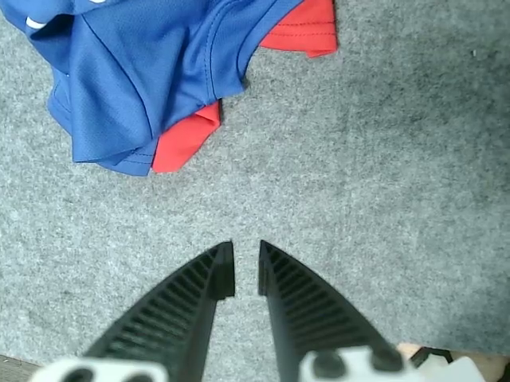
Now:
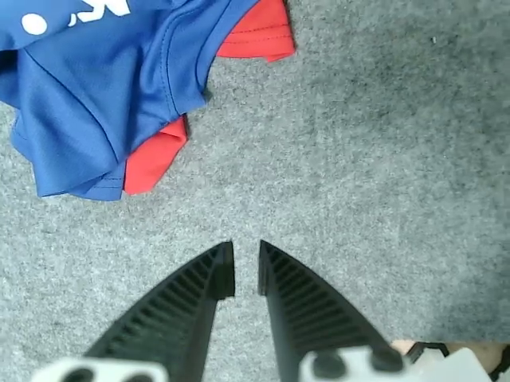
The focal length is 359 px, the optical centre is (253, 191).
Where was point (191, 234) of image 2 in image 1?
[212, 218]
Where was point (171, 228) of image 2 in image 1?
[193, 209]
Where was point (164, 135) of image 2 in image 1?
[198, 117]
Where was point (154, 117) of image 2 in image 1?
[192, 98]
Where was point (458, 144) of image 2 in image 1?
[486, 157]
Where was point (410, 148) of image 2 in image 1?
[438, 156]
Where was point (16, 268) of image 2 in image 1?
[33, 234]
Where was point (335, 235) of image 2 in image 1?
[355, 233]
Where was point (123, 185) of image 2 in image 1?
[151, 162]
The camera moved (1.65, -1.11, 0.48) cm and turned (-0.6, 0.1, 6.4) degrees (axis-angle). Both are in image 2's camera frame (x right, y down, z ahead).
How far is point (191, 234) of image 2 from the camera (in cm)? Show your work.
Match in image 1: (212, 218)
Lens distortion: small
Corrected for the turn = (212, 218) rotated by (0.6, -0.1, -6.4) degrees = (214, 219)
Shift in x = 214 - 191 = 23 px
Pixels from centre = 214 - 253 = -39 px
Depth = (focal length × move right - pixels from centre × move ahead) / shift = (359 × 1.65 - (-39) × 0.48) / 23 = (592.35 - (-18.72)) / 23 = 611.07 / 23 = 26.6 cm
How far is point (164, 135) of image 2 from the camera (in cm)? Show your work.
Match in image 1: (198, 117)
Lens distortion: small
Corrected for the turn = (198, 117) rotated by (0.6, -0.1, -6.4) degrees = (189, 120)
Shift in x = 189 - 164 = 25 px
Pixels from centre = 189 - 253 = -64 px
Depth = (focal length × move right - pixels from centre × move ahead) / shift = (359 × 1.65 - (-64) × 0.48) / 25 = (592.35 - (-30.72)) / 25 = 623.07 / 25 = 24.9 cm
